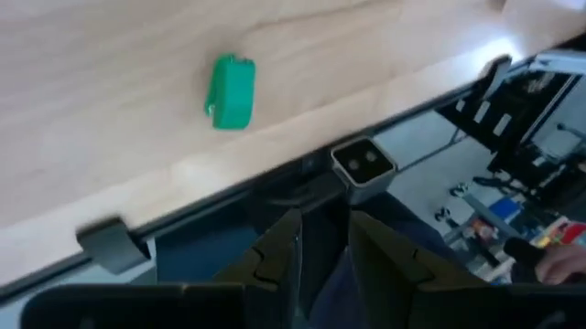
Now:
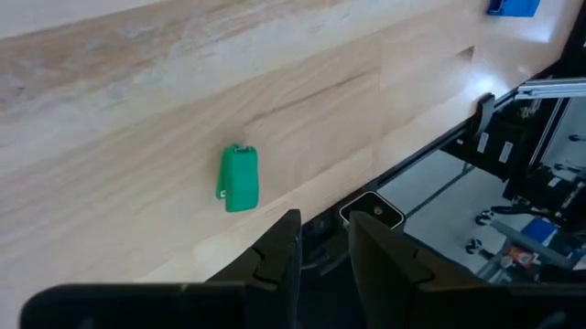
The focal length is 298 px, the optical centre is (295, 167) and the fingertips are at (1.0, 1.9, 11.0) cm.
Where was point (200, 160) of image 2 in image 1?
[193, 63]
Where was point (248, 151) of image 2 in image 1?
[246, 63]
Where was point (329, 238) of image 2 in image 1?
[316, 176]
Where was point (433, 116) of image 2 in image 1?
[444, 69]
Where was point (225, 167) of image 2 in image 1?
[217, 78]
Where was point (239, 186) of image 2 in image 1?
[231, 103]
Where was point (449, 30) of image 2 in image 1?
out of view
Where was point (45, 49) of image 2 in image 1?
out of view
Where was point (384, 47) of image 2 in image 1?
out of view
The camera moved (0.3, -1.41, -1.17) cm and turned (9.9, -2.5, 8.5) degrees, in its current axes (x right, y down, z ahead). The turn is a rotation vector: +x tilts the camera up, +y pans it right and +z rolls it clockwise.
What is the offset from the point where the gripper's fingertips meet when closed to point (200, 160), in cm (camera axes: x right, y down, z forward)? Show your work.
In image 1: (193, 63)
Lens distortion: small
Corrected for the turn = (193, 63) rotated by (-9.9, 2.5, -8.5) degrees = (201, 133)
Disparity in y = 133 − 160 = -27 px
Pixels from centre = 133 − 167 = -34 px
Depth = (focal length × move down − pixels from centre × move ahead) / disparity = (298 × (-1.41) − (-34) × (-1.17)) / (-27) = (-420.18 − 39.78) / (-27) = -459.96 / (-27) = 17.0 cm
Right of the camera = (x − centre x) × depth / focal length = (200 − 295) × 17.0 / 298 = -5.4 cm
Down from the camera = (y − centre y) × depth / focal length = (160 − 167) × 17.0 / 298 = -0.4 cm
From the fingertips = (right, down, depth) − fingertips = (-5.4, -0.4, 17.0) − (1.0, 1.9, 11.0) = (-6.4, -2.3, 6.0) cm
Between the fingers? no
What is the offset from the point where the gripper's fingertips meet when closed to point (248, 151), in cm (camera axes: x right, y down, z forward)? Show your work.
In image 1: (246, 63)
Lens distortion: small
Corrected for the turn = (246, 63) rotated by (-9.9, 2.5, -8.5) degrees = (251, 125)
Disparity in y = 125 − 151 = -26 px
Pixels from centre = 125 − 167 = -42 px
Depth = (focal length × move down − pixels from centre × move ahead) / disparity = (298 × (-1.41) − (-42) × (-1.17)) / (-26) = (-420.18 − 49.14) / (-26) = -469.32 / (-26) = 18.1 cm
Right of the camera = (x − centre x) × depth / focal length = (248 − 295) × 18.1 / 298 = -2.9 cm
Down from the camera = (y − centre y) × depth / focal length = (151 − 167) × 18.1 / 298 = -1.0 cm
From the fingertips = (right, down, depth) − fingertips = (-2.9, -1.0, 18.1) − (1.0, 1.9, 11.0) = (-3.9, -2.9, 7.1) cm
Between the fingers? no
